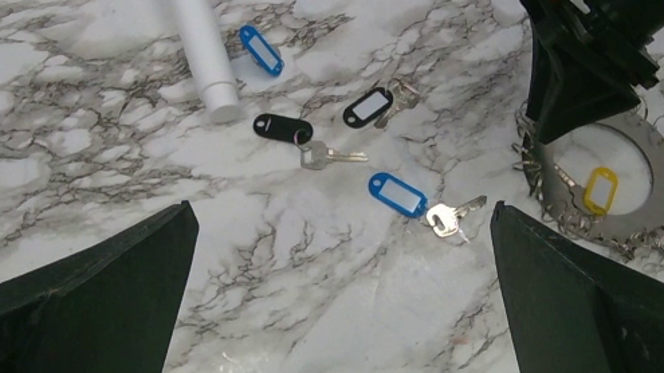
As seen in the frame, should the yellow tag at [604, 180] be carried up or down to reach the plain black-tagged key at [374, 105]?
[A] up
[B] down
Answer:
[A]
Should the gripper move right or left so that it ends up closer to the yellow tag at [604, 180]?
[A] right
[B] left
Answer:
[A]
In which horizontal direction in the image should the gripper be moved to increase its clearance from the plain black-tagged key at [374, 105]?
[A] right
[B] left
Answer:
[B]
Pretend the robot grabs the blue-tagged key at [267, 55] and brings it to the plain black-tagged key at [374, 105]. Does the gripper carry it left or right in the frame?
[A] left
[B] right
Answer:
[B]
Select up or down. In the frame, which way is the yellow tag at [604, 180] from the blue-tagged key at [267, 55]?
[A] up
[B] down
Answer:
[B]
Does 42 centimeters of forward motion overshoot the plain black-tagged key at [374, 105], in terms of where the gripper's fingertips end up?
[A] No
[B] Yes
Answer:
[B]
